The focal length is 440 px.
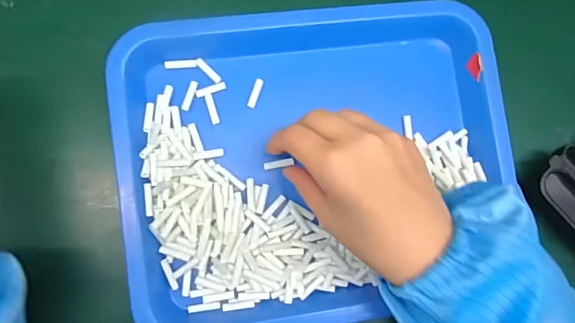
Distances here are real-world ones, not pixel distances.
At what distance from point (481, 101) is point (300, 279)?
0.19 metres

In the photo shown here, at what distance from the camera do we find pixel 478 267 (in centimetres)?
22.5

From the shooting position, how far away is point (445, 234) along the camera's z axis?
0.792 feet

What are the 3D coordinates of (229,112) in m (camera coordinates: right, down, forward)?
(-0.043, -0.037, 0.334)

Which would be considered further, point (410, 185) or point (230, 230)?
point (230, 230)

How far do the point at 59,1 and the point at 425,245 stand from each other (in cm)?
31.1

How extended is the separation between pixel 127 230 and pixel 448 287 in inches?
7.93

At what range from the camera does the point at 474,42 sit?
0.34 metres

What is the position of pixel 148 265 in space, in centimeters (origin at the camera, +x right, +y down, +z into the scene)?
(-9.4, 7.0, 30.1)

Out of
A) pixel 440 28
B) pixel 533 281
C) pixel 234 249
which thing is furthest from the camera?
pixel 440 28

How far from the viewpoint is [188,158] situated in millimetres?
316

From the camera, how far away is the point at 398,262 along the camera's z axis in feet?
0.80

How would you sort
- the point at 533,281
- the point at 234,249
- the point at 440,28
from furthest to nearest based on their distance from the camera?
the point at 440,28 → the point at 234,249 → the point at 533,281

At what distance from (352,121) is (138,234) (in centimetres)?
16.0

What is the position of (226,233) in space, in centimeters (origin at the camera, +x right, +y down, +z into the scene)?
(-4.3, 5.1, 31.3)

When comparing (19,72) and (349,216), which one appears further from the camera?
(19,72)

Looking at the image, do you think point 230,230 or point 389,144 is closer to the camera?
point 389,144

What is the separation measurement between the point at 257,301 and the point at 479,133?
21.1cm

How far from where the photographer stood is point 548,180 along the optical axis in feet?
1.22

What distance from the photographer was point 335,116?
0.28 metres

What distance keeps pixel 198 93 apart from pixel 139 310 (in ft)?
0.52

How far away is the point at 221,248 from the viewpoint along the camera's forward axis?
0.31 metres

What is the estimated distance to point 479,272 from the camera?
224 millimetres
